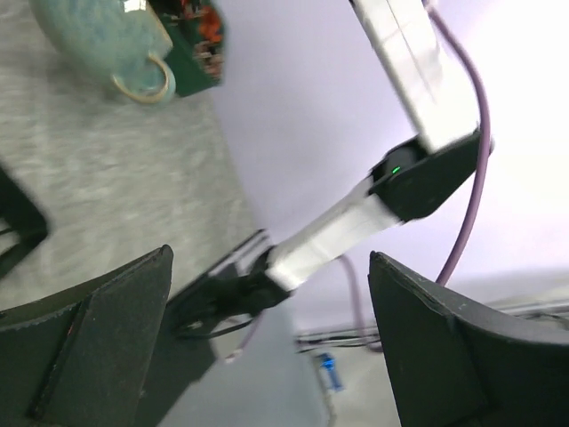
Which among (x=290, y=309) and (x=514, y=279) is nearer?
(x=514, y=279)

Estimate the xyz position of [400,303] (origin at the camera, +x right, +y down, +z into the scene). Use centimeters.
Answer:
(3.7, 2.8, 10.8)

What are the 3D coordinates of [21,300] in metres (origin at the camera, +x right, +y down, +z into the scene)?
(-0.248, 0.080, 0.327)

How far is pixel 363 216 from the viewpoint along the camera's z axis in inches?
17.07

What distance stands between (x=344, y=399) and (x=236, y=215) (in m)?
0.653

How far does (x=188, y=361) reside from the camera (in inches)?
19.88

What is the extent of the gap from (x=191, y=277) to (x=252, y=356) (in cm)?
21.6

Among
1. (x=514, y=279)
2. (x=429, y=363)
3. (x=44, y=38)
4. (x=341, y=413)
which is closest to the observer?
(x=429, y=363)

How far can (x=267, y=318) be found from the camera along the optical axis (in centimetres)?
76.4

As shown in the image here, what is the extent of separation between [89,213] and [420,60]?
0.407m

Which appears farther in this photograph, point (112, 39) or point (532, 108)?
point (532, 108)

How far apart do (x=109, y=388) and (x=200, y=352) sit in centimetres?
47.2

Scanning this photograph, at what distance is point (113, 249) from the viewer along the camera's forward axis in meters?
0.439

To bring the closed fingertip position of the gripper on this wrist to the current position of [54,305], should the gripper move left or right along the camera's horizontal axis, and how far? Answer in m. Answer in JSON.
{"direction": "left", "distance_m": 0.050}

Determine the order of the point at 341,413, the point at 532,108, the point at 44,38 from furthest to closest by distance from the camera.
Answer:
1. the point at 341,413
2. the point at 532,108
3. the point at 44,38

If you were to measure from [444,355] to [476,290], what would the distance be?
809 mm

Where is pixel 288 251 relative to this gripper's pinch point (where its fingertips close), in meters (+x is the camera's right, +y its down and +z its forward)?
(0.013, 0.032, 0.343)

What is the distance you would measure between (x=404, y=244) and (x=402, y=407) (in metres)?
0.712

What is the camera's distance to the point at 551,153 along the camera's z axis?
0.666 metres

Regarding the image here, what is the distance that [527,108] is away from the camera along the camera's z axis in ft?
2.154

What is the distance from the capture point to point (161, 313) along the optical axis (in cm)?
13.7

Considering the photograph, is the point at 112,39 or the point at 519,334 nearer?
the point at 519,334

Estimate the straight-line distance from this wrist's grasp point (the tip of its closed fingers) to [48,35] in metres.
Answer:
0.285

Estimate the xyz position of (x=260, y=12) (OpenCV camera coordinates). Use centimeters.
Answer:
(-4.8, -43.7, 74.4)

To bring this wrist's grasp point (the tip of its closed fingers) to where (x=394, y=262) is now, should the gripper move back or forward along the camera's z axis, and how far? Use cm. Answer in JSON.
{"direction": "back", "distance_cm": 2.5}

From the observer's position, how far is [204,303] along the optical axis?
1.844 feet

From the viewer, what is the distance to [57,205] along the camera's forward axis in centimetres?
38.4
